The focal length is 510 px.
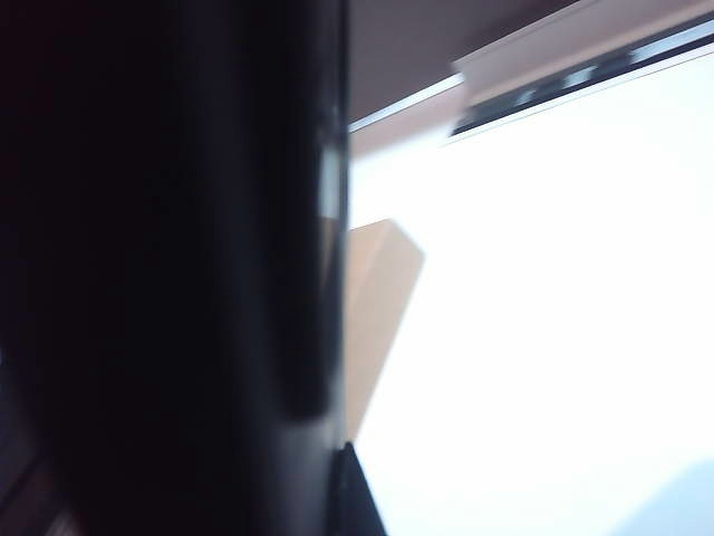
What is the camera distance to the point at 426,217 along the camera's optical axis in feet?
1.99

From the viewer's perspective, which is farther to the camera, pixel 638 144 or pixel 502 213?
pixel 502 213

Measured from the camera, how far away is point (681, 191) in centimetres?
39.1

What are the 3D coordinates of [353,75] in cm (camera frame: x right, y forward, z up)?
(-1.7, 83.7, 31.4)

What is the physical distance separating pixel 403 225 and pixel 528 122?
188mm

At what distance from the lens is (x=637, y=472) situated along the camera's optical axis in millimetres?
285

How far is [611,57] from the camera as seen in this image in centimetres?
57.2

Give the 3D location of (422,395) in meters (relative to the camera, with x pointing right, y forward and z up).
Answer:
(0.049, 0.425, -0.108)

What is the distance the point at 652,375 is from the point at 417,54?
0.59 meters

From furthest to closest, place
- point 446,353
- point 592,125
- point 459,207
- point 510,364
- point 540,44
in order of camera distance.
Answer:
point 540,44, point 459,207, point 592,125, point 446,353, point 510,364

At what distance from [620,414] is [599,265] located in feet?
0.41

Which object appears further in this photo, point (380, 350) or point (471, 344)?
point (380, 350)

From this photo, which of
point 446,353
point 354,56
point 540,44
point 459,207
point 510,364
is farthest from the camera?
point 354,56

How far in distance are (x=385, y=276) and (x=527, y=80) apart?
35.8 centimetres

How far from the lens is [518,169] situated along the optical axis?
0.55 meters

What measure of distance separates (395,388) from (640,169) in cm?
28.2

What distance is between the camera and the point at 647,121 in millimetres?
466

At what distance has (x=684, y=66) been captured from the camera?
18.95 inches

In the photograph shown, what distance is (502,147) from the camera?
596 millimetres

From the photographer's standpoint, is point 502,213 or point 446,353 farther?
point 502,213

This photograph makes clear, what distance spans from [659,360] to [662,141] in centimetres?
21.7

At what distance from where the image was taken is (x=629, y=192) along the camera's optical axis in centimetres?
42.3

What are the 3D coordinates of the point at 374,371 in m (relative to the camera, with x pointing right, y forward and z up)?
(0.010, 0.469, -0.097)
